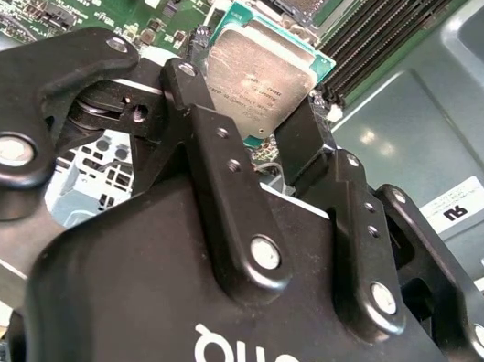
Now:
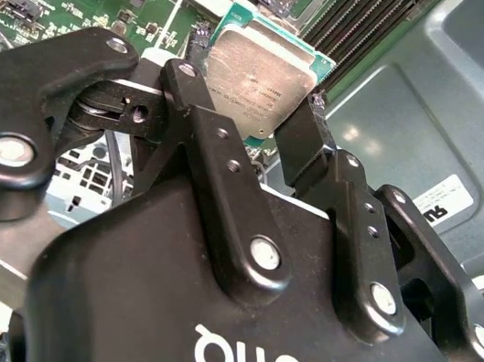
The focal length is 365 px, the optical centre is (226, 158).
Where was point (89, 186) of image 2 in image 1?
[114, 187]
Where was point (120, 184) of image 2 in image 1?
hidden
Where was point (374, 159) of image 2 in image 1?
[392, 161]
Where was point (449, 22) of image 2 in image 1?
[464, 31]
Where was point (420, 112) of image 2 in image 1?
[438, 117]
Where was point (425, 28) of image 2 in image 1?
[441, 37]
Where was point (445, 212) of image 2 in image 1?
[465, 211]
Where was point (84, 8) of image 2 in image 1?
[116, 17]
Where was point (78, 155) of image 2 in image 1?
[101, 157]
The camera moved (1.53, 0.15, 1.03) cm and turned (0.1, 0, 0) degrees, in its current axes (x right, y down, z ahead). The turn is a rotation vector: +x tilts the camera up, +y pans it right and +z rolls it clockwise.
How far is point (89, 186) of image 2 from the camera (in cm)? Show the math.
Match in image 1: (114, 187)
Lens distortion: small
Without the rotation = (114, 187) rotated by (-0.1, 0, 0) degrees = (114, 188)
Shift in x = 114 − 89 = 25 px
Pixels from centre = 114 − 226 = -112 px
Depth = (focal length × move right − pixels from centre × move ahead) ÷ shift = (365 × 1.53 − (-112) × 1.03) ÷ 25 = (558.45 − (-115.36)) ÷ 25 = 673.81 ÷ 25 = 27.0 cm
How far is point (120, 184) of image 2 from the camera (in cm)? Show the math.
Match in image 1: hidden, so can't triangulate
Depth by eye ≈ 21.5 cm
